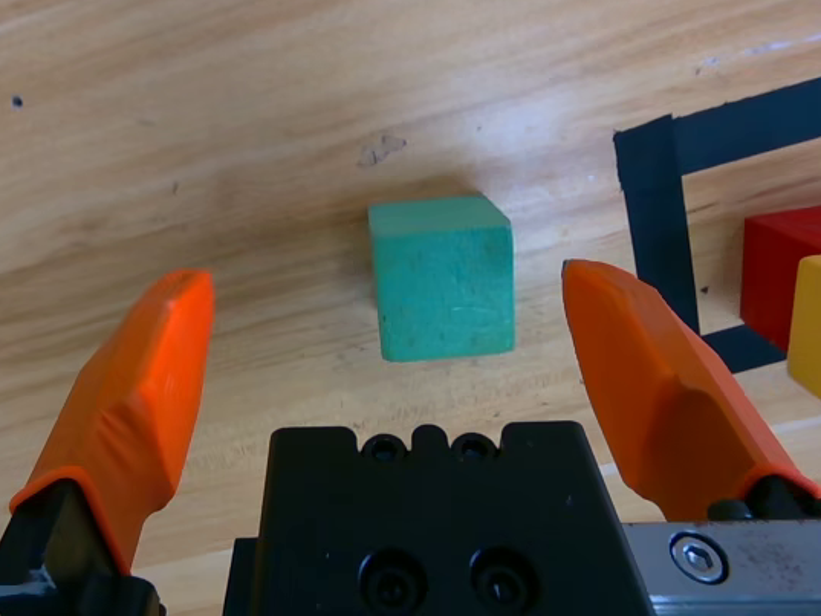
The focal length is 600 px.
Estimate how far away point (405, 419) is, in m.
0.234
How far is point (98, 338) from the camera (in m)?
0.225
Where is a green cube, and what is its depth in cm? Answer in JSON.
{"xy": [444, 274], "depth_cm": 17.3}
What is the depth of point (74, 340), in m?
0.225
